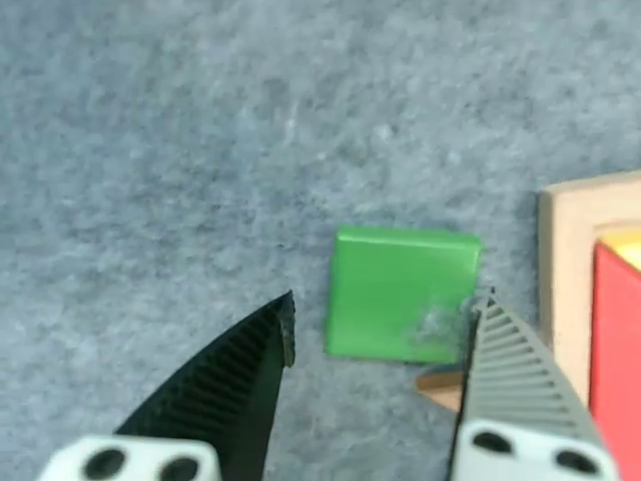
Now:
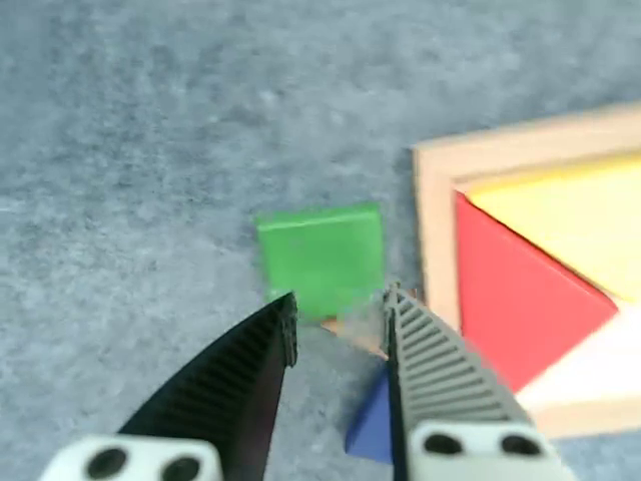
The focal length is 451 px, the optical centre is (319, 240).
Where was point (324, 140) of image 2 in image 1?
[437, 182]
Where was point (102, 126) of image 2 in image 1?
[190, 164]
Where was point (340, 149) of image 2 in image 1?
[454, 193]
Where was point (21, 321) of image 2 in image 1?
[66, 382]
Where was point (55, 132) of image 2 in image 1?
[138, 169]
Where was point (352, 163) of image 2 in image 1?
[466, 208]
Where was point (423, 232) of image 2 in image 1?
[548, 287]
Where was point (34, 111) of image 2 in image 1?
[117, 145]
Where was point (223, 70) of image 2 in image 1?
[335, 104]
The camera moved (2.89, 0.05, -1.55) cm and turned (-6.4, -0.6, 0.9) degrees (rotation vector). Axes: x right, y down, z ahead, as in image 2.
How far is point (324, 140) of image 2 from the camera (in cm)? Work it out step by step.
Match in image 1: (437, 182)
Lens distortion: small
With the camera's turn undone = (437, 182) rotated by (6.4, 0.6, -0.9) degrees = (443, 128)
Disparity in x = 443 - 324 = 119 px
Pixels from centre = 443 - 319 = 124 px
Depth = (focal length · move right - pixels from centre · move ahead) / disparity = (451 · 2.89 - 124 · (-1.55)) / 119 = (1303.39 - (-192.2)) / 119 = 1495.59 / 119 = 12.6 cm
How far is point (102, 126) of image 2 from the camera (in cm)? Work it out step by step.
Match in image 1: (190, 164)
Lens distortion: small
With the camera's turn undone = (190, 164) rotated by (6.4, 0.6, -0.9) degrees = (190, 113)
Disparity in x = 190 - 102 = 88 px
Pixels from centre = 190 - 319 = -129 px
Depth = (focal length · move right - pixels from centre · move ahead) / disparity = (451 · 2.89 - (-129) · (-1.55)) / 88 = (1303.39 - 199.95) / 88 = 1103.44 / 88 = 12.5 cm
